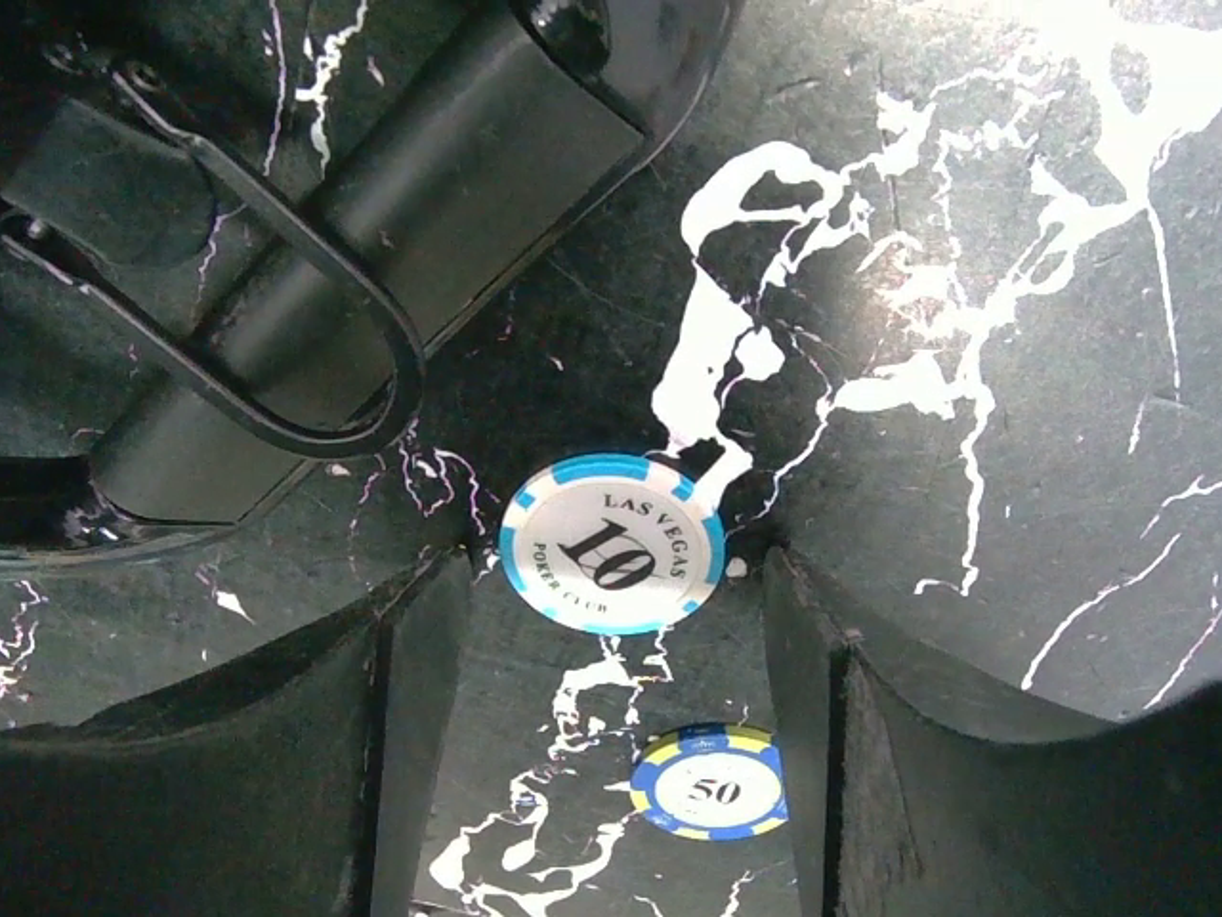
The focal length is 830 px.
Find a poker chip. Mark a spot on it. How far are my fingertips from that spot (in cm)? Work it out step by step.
Where the fingertips would meet: at (610, 565), depth ≈ 14.9 cm
Poker chip: at (610, 539), depth ≈ 14.6 cm
Ahead = object depth - fingertip depth = 14.6 - 14.9 = -0.3 cm
Right of the fingertips ≈ 0.0 cm
Down from the fingertips ≈ -0.5 cm
Straight-line distance = sqrt(ahead^2 + right^2 + down^2) = sqrt((-0.3)^2 + 0.0^2 + (-0.5)^2) = 0.6 cm
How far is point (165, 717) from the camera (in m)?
0.071
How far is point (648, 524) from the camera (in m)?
0.143
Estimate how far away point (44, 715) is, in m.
0.181
